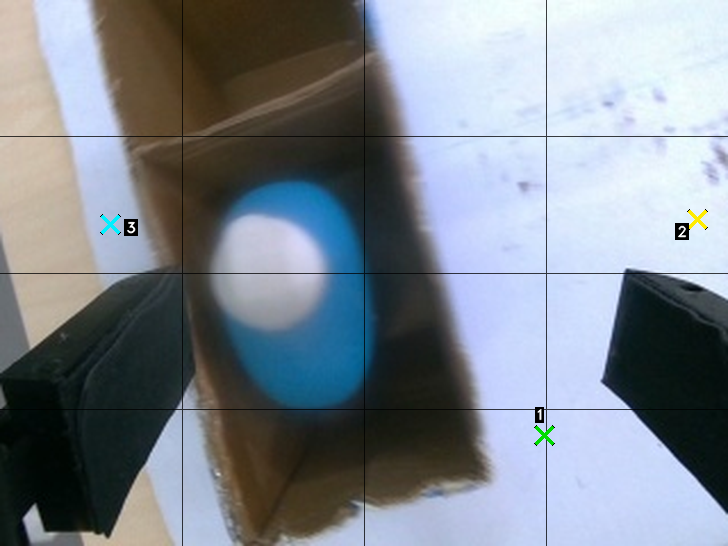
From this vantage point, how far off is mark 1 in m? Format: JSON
{"value_m": 0.324}
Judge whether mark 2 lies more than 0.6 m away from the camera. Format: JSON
{"value": false}
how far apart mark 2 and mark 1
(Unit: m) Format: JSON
{"value_m": 0.170}
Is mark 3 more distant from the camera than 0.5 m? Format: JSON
{"value": false}
